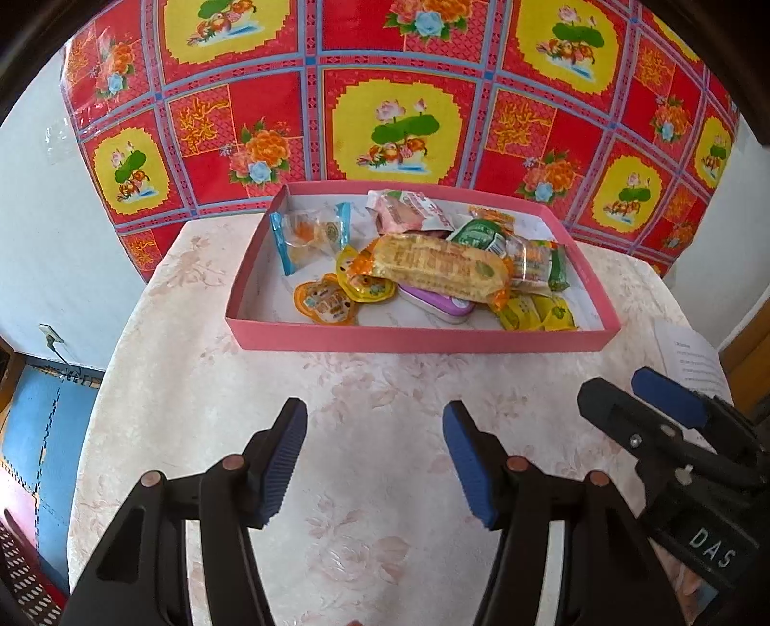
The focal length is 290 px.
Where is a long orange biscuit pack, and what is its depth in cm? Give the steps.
Pixel: (440, 267)
Edge pixels: (363, 249), (511, 285)
Apparent size = sqrt((511 - 363)**2 + (285 - 249)**2) = 152 px
True size ~ 9.9 cm
Depth = focal length * true size / apparent size = 290 * 9.9 / 152 = 18.9 cm
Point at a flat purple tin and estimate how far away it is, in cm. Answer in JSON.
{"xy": [435, 304], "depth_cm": 19.2}
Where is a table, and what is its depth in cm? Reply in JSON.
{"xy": [202, 384], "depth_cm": 16.3}
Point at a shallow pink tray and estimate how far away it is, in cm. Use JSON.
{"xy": [418, 339], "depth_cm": 16.8}
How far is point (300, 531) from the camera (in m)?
0.119
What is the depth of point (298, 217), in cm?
21.0
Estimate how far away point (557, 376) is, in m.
0.179
